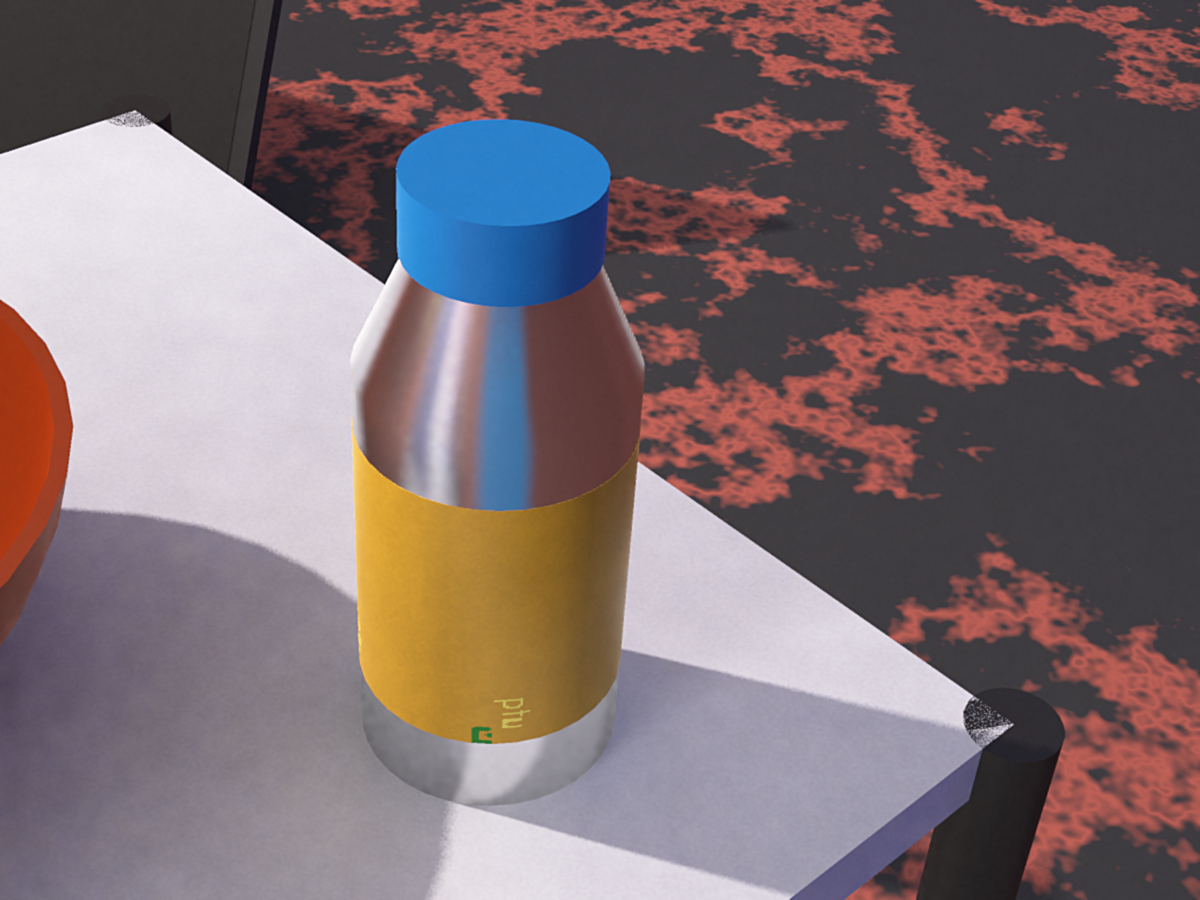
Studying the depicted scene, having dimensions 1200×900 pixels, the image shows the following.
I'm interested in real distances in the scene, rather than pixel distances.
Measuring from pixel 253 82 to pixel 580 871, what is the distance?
59.1cm

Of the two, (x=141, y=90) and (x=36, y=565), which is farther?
(x=141, y=90)

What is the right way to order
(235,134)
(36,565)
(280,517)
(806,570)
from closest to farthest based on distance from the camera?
(36,565), (280,517), (806,570), (235,134)

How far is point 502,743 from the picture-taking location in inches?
11.79

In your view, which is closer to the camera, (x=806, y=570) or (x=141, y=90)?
(x=806, y=570)

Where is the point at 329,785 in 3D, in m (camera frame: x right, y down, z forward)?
(-0.045, 0.056, 0.310)

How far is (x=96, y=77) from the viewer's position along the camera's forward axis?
0.84 m

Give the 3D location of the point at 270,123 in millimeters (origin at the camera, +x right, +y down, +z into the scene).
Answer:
(-175, -174, 984)

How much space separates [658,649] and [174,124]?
56.7cm

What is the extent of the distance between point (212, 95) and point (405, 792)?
579mm

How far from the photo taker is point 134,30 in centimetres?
83.5

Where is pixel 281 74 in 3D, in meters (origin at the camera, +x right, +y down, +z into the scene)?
(-0.177, -0.209, 1.029)

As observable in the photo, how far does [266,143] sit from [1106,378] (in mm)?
442

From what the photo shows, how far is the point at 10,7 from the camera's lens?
853mm

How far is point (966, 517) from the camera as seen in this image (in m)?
0.76

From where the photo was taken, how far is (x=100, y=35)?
841 millimetres

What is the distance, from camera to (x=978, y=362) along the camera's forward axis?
845mm

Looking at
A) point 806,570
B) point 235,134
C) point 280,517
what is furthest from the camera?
point 235,134

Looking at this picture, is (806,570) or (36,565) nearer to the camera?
(36,565)

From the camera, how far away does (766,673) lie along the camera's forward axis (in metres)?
0.34

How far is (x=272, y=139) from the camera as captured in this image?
0.97 m

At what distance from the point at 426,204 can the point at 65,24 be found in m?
0.65

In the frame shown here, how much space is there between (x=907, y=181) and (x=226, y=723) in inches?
28.25
